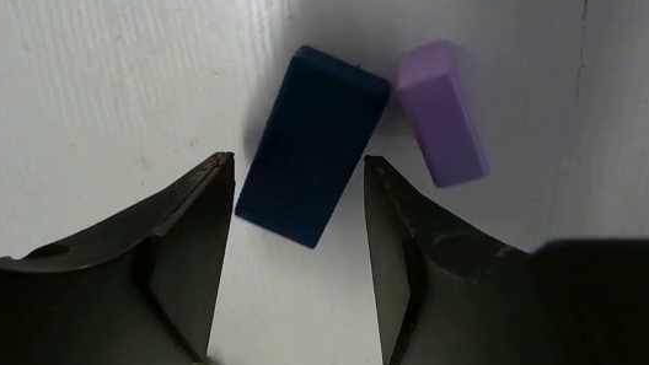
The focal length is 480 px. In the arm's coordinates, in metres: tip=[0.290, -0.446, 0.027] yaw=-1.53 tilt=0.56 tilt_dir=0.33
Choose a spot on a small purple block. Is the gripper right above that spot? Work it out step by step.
Small purple block: pixel (430, 91)
Where the gripper would land: (297, 164)
Gap right in the picture: about 0.038 m
Gap up in the picture: about 0.032 m
Picture right, in the arm's axes = (cos(yaw), sin(yaw)) = (cos(-1.53), sin(-1.53)) = (0.041, -0.999)
Picture up, in the arm's axes = (-sin(yaw), cos(yaw)) = (0.999, 0.041)
Move = gap right * picture right + gap up * picture up = 0.038 * (0.041, -0.999) + 0.032 * (0.999, 0.041) = (0.034, -0.037) m
Goal = tip + move = (0.290, -0.446) + (0.034, -0.037) = (0.324, -0.483) m
Length of the move = sqrt(0.034^2 + (-0.037)^2) = 0.050 m
Lined up (within 0.02 m)? 0.050 >= 0.02, so no
